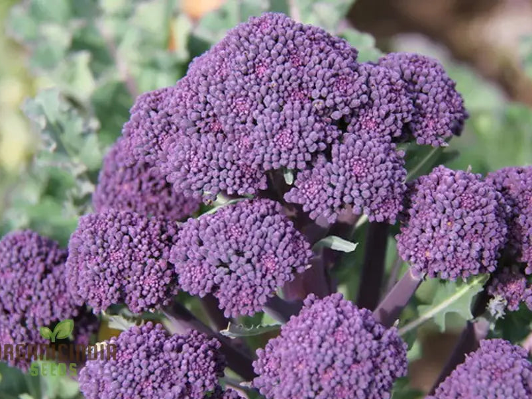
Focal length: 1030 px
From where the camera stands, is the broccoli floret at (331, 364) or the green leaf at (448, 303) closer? The broccoli floret.
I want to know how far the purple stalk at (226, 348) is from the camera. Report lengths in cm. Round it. 26 cm.
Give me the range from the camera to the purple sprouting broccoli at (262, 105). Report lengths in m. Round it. 0.24 m.
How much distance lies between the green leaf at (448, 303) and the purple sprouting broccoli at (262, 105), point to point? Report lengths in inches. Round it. 3 in.
